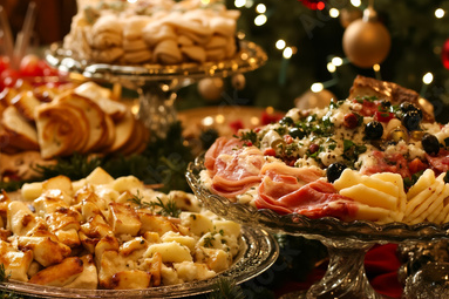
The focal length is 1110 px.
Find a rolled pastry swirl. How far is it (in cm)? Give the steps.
Location: (61, 129)
Edge pixels: (58, 99), (63, 155)
Apparent size = √((63 - 58)² + (155 - 99)²) = 56 px
Physical size ≈ 7.6 cm
Depth = focal length × physical size / apparent size = 1110 × 7.6 / 56 = 150.6 cm
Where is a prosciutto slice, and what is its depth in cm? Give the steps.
Location: (301, 194)
Edge pixels: (262, 183), (356, 208)
Apparent size = √((356 - 262)² + (208 - 183)²) = 97 px
Physical size ≈ 9.2 cm
Depth = focal length × physical size / apparent size = 1110 × 9.2 / 97 = 105.3 cm
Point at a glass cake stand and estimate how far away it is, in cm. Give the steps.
Location: (155, 79)
Edge pixels: (52, 65), (265, 60)
Apparent size = √((265 - 52)² + (65 - 60)²) = 213 px
Physical size ≈ 30.3 cm
Depth = focal length × physical size / apparent size = 1110 × 30.3 / 213 = 157.9 cm
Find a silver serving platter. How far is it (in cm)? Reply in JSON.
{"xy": [238, 271], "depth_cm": 108.1}
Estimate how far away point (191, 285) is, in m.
1.047
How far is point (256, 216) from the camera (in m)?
1.028
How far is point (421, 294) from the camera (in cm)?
108.9
